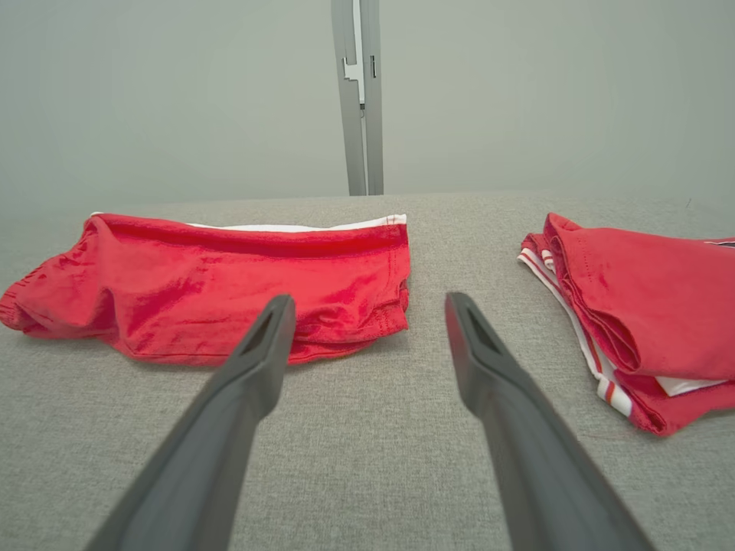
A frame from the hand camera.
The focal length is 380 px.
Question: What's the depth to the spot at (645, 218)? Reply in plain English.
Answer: The spot at (645, 218) lies at roughly 15.7 inches from the camera.

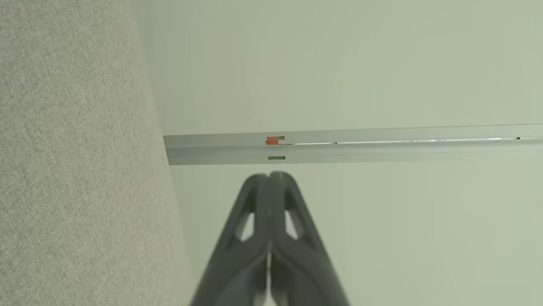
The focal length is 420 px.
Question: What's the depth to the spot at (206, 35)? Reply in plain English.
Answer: The spot at (206, 35) lies at roughly 28.4 inches from the camera.

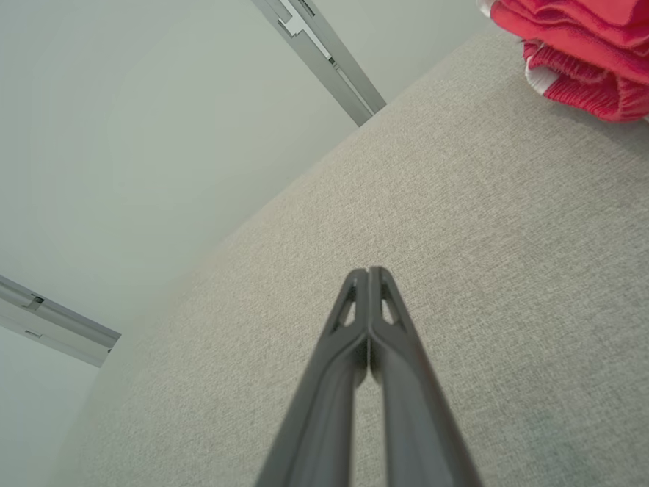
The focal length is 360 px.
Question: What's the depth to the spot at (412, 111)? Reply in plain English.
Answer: The spot at (412, 111) lies at roughly 13.9 inches from the camera.

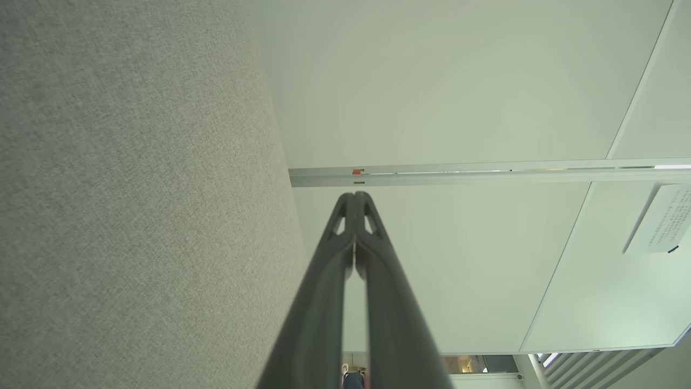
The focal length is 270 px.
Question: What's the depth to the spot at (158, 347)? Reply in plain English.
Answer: The spot at (158, 347) lies at roughly 7.3 inches from the camera.

